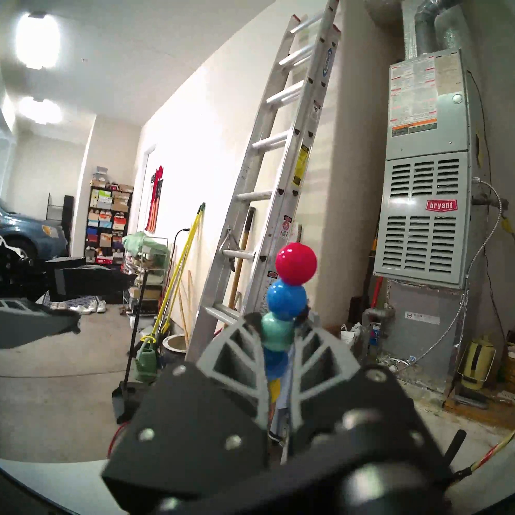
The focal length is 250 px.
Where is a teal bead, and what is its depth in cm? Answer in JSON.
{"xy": [276, 331], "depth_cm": 10.3}
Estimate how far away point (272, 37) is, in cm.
172.5
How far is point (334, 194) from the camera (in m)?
1.315
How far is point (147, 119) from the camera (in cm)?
433.6
